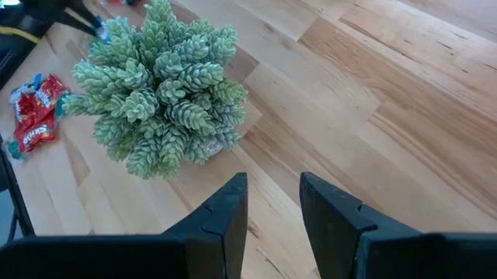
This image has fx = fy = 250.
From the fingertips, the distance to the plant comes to 116 mm.
